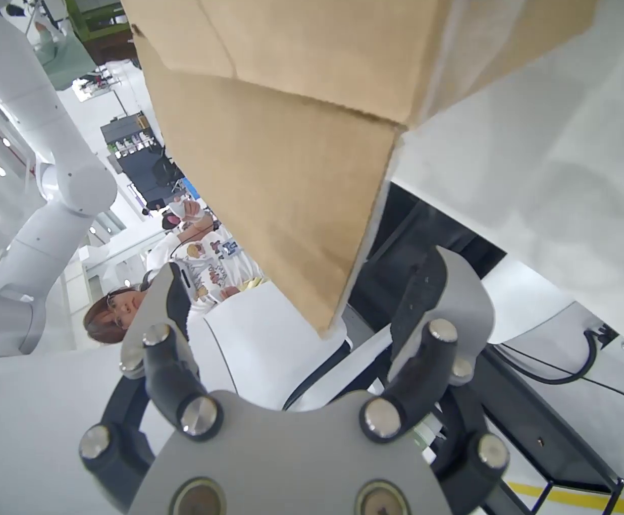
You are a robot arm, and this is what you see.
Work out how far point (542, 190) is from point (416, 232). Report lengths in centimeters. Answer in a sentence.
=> From point (542, 190) to point (416, 232) it is 48.7 centimeters.
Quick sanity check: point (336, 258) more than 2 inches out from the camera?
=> Yes.
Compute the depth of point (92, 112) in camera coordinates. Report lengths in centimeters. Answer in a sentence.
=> The z-distance from the camera to point (92, 112) is 360.1 centimeters.
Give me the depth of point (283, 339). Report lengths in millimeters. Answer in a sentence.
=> The z-distance from the camera to point (283, 339) is 355 millimeters.
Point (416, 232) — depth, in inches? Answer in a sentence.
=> In this image, the depth of point (416, 232) is roughly 25.5 inches.
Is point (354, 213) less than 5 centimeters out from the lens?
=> No.
